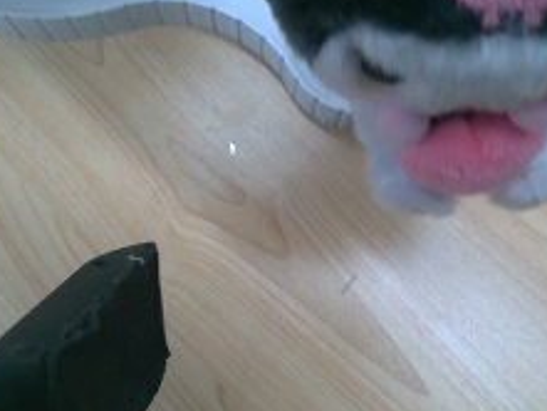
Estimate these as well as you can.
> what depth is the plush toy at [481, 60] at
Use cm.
7.8 cm
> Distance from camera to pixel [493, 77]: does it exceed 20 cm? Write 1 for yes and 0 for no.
0
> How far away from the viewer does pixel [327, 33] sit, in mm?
81 mm
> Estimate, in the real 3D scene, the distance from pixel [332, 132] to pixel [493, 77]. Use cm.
12.9 cm
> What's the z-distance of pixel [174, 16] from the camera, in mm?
212 mm
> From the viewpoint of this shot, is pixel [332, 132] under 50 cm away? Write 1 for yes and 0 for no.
1
